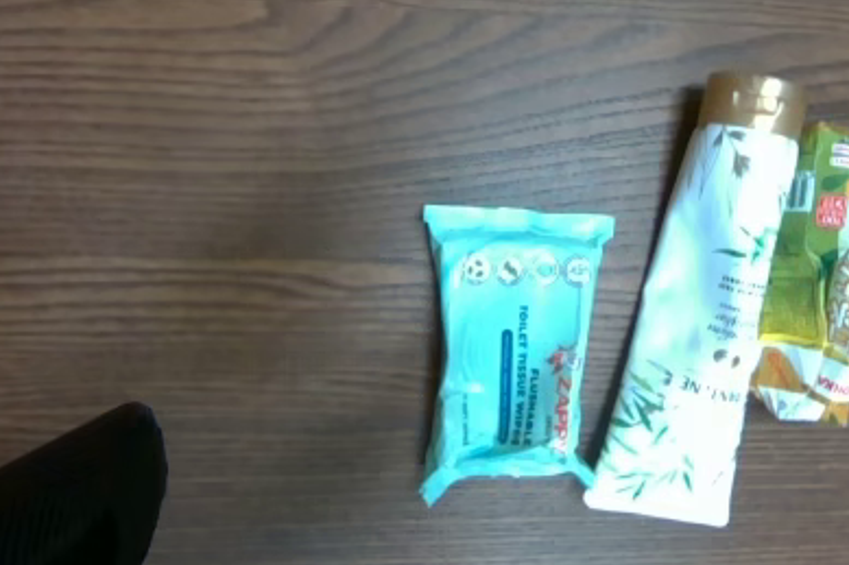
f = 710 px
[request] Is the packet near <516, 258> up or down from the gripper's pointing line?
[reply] It's down.
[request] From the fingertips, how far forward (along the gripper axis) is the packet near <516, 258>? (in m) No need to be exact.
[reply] Looks like 0.20 m.
